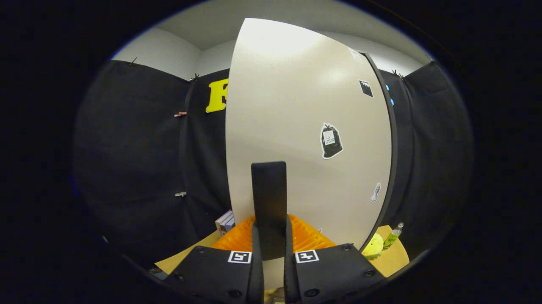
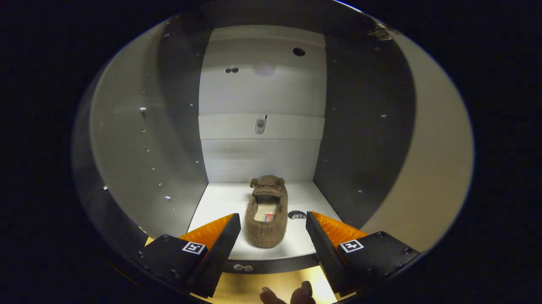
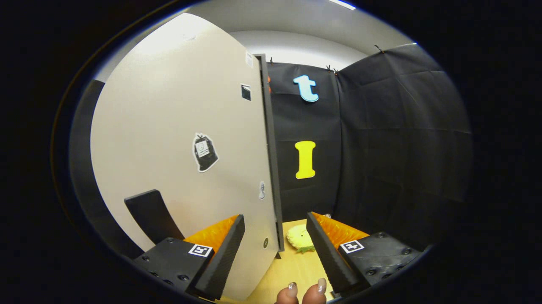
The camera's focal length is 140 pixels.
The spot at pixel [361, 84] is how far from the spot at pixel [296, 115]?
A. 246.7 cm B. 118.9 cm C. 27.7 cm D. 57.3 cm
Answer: D. 57.3 cm
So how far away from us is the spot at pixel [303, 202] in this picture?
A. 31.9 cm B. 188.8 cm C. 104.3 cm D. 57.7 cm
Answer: C. 104.3 cm
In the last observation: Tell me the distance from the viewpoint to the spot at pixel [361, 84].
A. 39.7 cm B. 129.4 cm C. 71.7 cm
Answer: C. 71.7 cm
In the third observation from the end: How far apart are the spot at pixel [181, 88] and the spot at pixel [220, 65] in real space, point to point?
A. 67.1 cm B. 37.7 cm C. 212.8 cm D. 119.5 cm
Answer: B. 37.7 cm
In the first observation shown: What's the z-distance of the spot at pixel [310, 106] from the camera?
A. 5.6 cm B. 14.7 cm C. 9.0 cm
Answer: B. 14.7 cm
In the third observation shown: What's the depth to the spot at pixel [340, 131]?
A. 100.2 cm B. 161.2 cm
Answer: A. 100.2 cm
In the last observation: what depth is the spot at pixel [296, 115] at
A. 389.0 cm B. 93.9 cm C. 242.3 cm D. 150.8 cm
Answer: B. 93.9 cm
